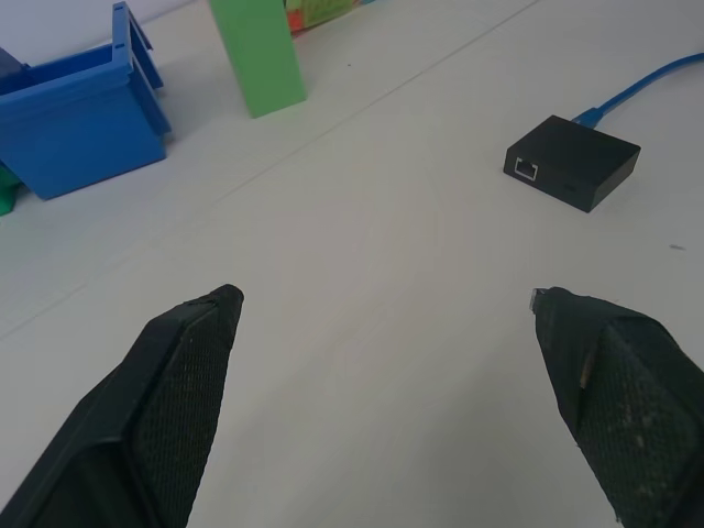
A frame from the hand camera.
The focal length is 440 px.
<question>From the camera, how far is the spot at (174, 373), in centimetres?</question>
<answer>~6.6 cm.</answer>
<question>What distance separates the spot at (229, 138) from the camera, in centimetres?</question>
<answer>~34.2 cm.</answer>
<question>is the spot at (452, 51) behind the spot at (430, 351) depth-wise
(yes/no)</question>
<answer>Yes.</answer>
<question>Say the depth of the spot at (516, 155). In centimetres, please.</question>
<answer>~24.6 cm.</answer>
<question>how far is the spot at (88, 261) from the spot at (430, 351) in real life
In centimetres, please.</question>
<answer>~22.5 cm.</answer>
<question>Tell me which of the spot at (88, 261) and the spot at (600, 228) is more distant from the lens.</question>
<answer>The spot at (88, 261).</answer>
